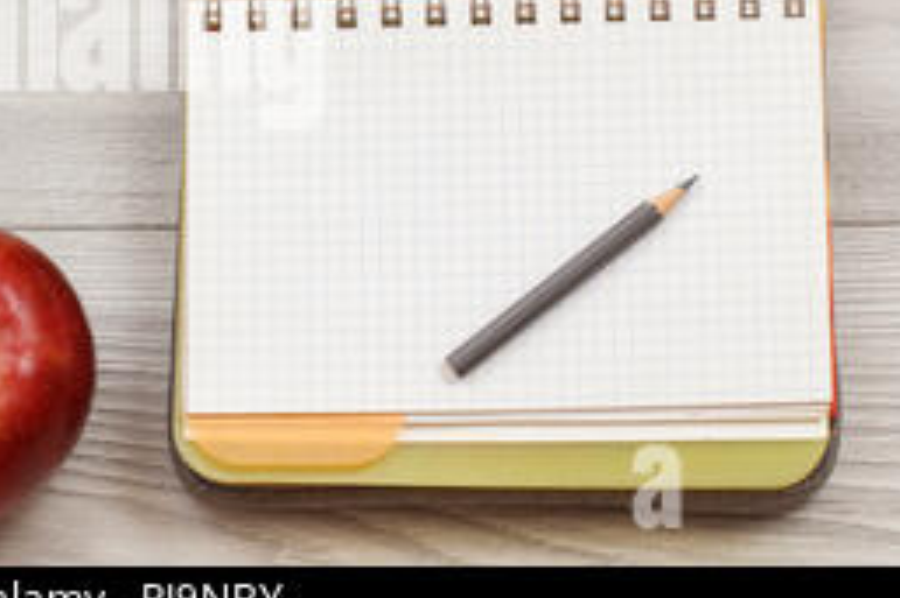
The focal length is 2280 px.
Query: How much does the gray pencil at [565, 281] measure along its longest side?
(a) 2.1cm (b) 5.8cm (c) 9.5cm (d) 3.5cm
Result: c
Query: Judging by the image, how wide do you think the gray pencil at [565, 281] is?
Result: 0.7cm.
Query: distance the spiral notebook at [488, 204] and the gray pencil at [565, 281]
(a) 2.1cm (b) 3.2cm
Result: b
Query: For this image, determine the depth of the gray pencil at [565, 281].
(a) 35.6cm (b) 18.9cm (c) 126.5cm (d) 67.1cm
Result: d
